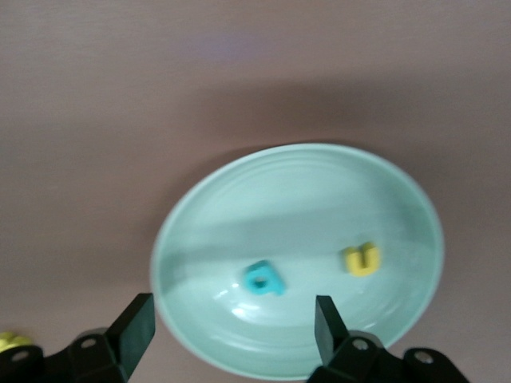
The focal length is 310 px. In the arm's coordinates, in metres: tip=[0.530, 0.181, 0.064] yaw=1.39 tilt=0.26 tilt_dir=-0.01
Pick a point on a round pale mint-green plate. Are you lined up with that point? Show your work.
Round pale mint-green plate: pixel (290, 205)
Spot straight below the gripper: (237, 243)
Error right in the image ≈ 0.037 m
Error up in the image ≈ 0.029 m
Image right, in the arm's axes = (cos(yaw), sin(yaw)) = (cos(1.39), sin(1.39)) = (0.180, 0.984)
Image up, in the arm's axes = (-sin(yaw), cos(yaw)) = (-0.984, 0.180)
Move = error right × image right + error up × image up = 0.037 × (0.180, 0.984) + 0.029 × (-0.984, 0.180) = (-0.022, 0.042) m
Goal = tip + move = (0.530, 0.181) + (-0.022, 0.042) = (0.508, 0.223) m
Length of the move = √((-0.022)² + 0.042²) = 0.047 m
Lined up (within 0.02 m)? 0.047 ≥ 0.02, so no
